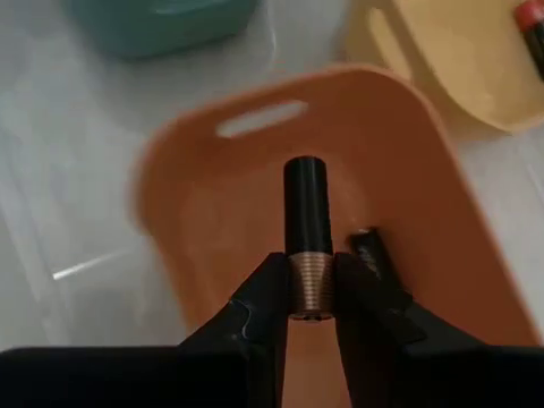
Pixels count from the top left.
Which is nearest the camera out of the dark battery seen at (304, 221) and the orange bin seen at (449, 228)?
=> The dark battery.
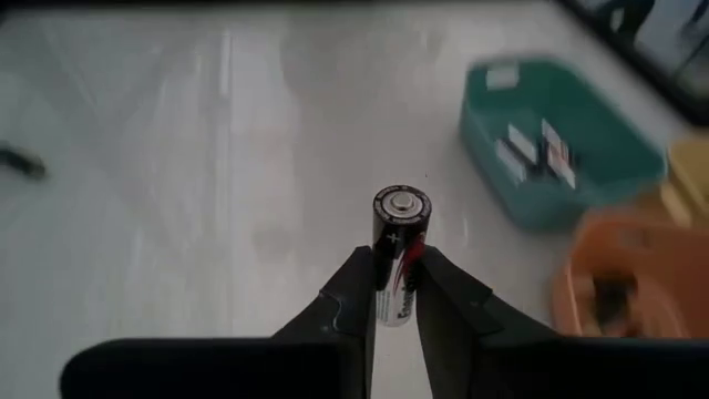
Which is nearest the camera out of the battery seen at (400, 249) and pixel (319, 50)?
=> The battery seen at (400, 249).
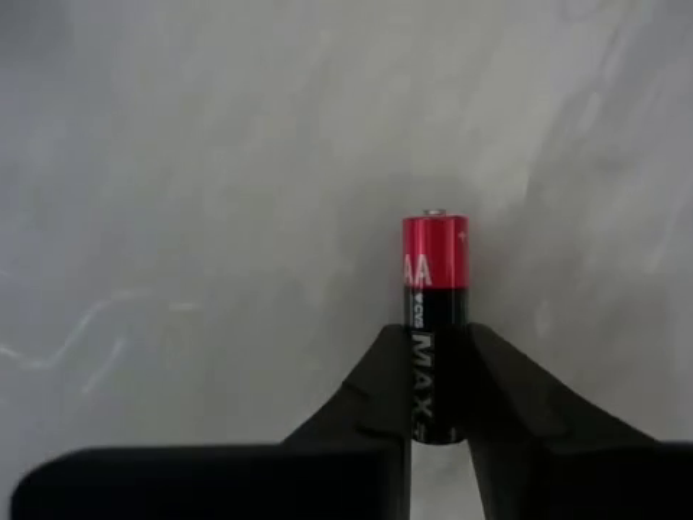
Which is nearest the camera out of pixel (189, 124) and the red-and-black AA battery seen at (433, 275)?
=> The red-and-black AA battery seen at (433, 275).
